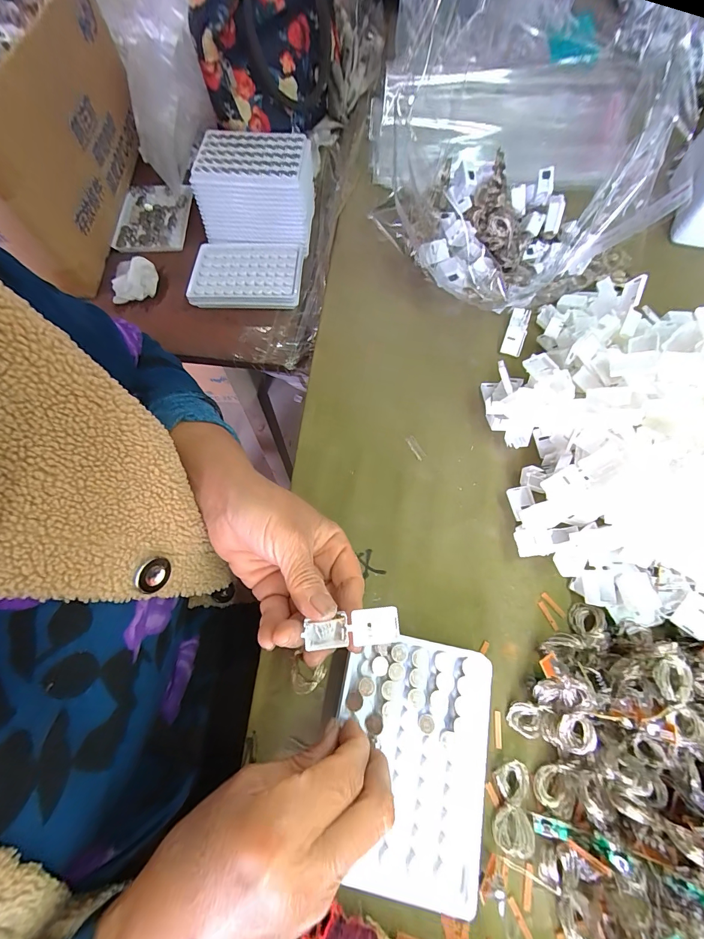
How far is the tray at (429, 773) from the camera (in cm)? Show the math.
Opposite edges: (418, 639), (402, 904)
Physical size ≈ 16.6 cm
Size in pixels = √((418 - 402)² + (904 - 639)²) = 265 px
Focal length ≈ 360 px
Distance from the camera = focal length × physical size / size in pixels = 360 × 16.6 / 265 = 22.6 cm
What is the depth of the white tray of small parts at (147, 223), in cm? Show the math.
Opposite edges: (118, 219), (189, 219)
Physical size ≈ 9.6 cm
Size in pixels = 189 - 118 = 71 px
Distance from the camera = focal length × physical size / size in pixels = 360 × 9.6 / 71 = 48.7 cm
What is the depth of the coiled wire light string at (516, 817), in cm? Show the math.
Opposite edges: (513, 760), (522, 862)
Physical size ≈ 6.5 cm
Size in pixels = √((522 - 513)² + (862 - 760)²) = 102 px
Distance from the camera = focal length × physical size / size in pixels = 360 × 6.5 / 102 = 22.9 cm
